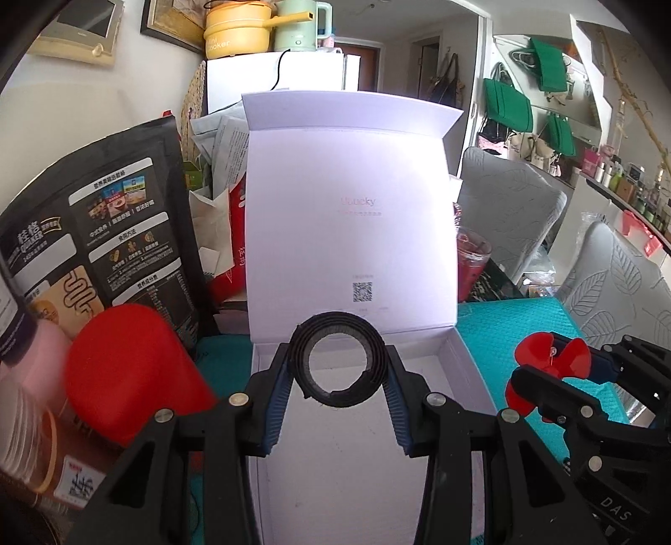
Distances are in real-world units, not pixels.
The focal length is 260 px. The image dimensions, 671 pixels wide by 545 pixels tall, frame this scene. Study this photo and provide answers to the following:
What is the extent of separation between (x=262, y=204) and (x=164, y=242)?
101 millimetres

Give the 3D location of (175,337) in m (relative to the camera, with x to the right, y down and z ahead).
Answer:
(-0.109, 0.037, 0.150)

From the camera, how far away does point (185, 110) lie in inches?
12.60

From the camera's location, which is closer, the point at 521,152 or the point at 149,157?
the point at 149,157

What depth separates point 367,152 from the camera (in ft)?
0.79

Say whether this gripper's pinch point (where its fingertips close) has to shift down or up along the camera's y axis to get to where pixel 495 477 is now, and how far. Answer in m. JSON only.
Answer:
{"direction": "down", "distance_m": 0.020}

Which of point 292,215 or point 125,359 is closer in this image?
point 125,359

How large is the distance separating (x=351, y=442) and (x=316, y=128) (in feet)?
1.04

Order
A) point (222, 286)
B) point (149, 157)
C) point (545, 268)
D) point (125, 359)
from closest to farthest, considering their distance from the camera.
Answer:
1. point (125, 359)
2. point (149, 157)
3. point (222, 286)
4. point (545, 268)

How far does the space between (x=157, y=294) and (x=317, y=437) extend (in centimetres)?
20.7

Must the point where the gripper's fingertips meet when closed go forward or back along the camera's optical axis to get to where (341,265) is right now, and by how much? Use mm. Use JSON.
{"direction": "forward", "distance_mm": 113}

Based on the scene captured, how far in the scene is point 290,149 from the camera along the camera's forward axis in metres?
0.23

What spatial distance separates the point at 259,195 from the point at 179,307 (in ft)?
0.46

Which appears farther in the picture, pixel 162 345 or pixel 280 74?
pixel 280 74

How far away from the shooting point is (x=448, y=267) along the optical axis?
0.26m

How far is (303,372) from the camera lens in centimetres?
10.0

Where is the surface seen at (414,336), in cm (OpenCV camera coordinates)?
(8.7, 5.7, 26.5)

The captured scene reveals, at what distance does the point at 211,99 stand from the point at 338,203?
74.7 cm

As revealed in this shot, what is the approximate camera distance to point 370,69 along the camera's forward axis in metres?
2.63

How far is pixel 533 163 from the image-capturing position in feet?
5.11

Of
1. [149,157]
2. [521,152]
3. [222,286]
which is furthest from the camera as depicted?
[521,152]

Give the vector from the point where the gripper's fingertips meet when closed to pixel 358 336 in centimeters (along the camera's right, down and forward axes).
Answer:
(1.1, -1.2, -2.3)

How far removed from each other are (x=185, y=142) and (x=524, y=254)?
0.86 m

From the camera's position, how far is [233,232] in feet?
0.90

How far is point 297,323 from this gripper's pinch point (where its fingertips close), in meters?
0.12

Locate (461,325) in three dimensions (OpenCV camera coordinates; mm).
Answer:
(180, 59, 332)

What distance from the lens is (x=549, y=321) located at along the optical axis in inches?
12.80
